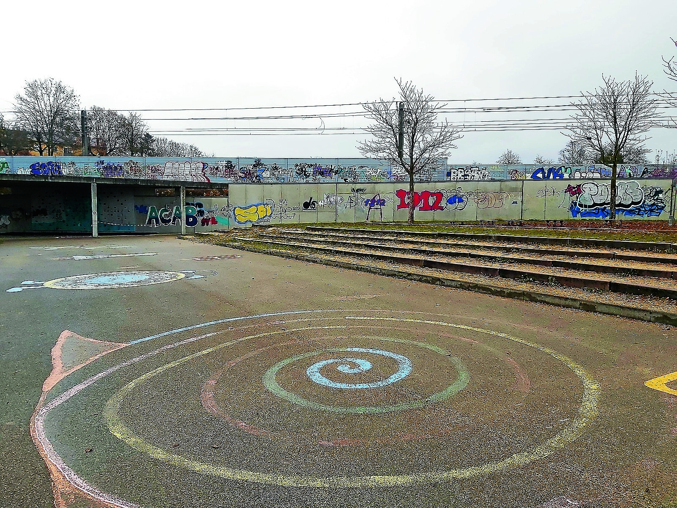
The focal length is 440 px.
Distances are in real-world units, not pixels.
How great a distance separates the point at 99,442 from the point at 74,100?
49949mm

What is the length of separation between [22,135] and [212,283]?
4600cm

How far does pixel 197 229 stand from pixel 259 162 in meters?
14.0

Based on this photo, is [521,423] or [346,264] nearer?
[521,423]

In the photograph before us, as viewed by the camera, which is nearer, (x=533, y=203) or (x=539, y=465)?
(x=539, y=465)

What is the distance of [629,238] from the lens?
36.9ft

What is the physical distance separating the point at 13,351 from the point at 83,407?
7.25 feet

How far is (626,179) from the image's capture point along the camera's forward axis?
92.4 ft

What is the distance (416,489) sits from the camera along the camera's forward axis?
253 cm

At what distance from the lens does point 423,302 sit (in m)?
7.98

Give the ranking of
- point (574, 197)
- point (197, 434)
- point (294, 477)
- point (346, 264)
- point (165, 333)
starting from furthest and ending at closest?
point (574, 197)
point (346, 264)
point (165, 333)
point (197, 434)
point (294, 477)

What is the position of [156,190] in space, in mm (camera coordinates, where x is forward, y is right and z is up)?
(33531, -13932, 4870)

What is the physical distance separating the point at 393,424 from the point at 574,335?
3583 mm

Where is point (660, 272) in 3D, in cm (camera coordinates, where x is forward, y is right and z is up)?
(777, 571, -33)

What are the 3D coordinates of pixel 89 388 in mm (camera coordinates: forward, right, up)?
(4102, -2334, -1261)

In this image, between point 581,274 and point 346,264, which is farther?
point 346,264

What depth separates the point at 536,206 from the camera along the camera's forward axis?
28.9 metres

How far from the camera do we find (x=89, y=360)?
4.85m

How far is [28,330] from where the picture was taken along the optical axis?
605 cm

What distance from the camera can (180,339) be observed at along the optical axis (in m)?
5.59

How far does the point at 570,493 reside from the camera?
2.49 meters

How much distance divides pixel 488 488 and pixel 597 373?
2489mm

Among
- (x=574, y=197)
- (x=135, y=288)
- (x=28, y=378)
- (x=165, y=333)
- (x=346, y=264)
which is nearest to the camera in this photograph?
(x=28, y=378)
